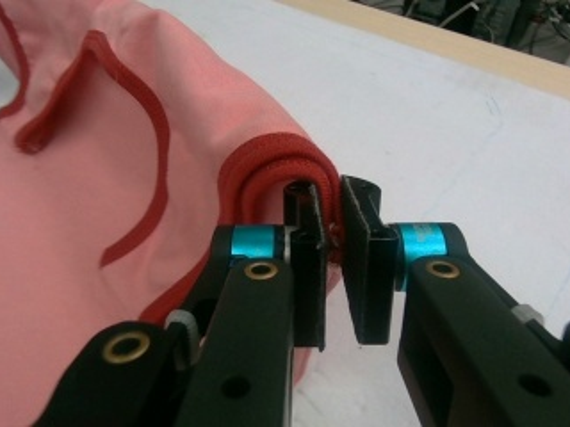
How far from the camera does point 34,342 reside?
0.609 feet

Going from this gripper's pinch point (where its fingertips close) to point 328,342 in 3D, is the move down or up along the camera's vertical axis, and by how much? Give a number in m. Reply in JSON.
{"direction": "down", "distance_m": 0.052}

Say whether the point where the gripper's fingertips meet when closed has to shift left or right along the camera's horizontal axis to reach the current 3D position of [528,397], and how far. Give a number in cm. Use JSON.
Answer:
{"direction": "right", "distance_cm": 1.8}

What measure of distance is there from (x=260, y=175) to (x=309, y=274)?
0.135ft

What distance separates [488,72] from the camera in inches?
11.48

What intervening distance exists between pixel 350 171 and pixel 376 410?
0.134 meters

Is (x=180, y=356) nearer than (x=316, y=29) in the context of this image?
Yes

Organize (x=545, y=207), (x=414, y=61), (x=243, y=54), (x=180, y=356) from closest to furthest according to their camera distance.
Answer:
1. (x=180, y=356)
2. (x=545, y=207)
3. (x=414, y=61)
4. (x=243, y=54)

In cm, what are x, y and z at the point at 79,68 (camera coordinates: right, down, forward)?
(-12.1, -8.6, 22.8)

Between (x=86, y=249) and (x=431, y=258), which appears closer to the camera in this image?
(x=431, y=258)

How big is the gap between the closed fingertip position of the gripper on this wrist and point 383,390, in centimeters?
8.9

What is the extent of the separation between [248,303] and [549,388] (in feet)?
0.136

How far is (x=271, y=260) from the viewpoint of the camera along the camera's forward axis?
0.074 meters

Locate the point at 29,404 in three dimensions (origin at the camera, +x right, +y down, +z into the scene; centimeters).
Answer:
(-11.0, 8.2, 16.6)

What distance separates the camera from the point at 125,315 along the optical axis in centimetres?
18.8

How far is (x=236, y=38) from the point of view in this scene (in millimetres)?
360

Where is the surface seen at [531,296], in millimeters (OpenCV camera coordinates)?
(115, 39, 178)

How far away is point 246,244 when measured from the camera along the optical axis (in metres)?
0.085

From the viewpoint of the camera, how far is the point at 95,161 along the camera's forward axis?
0.248 metres

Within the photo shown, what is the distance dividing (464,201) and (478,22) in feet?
5.012

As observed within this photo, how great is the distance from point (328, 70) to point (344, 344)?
0.731 feet

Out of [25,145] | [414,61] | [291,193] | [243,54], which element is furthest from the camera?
[243,54]

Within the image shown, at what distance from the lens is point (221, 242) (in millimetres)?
85

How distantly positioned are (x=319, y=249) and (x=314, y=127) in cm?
19.8

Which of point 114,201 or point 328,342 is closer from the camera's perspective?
point 328,342

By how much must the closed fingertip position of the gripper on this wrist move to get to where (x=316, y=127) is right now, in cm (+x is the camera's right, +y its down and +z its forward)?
(1.1, -6.6, 15.6)

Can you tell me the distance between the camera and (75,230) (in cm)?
22.7
